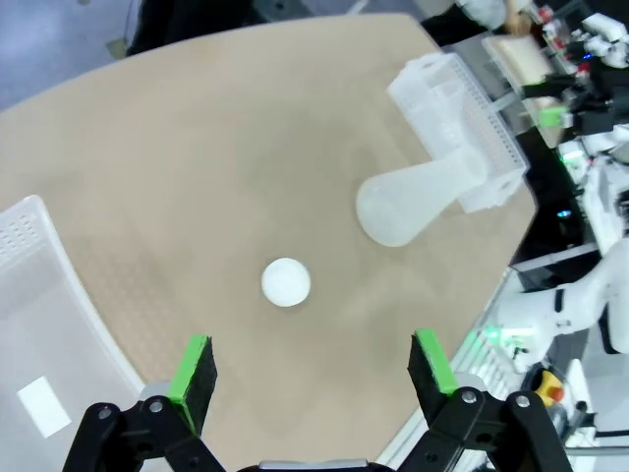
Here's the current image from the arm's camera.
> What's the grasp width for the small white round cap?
5.8 centimeters
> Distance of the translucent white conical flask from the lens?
41.7 centimeters
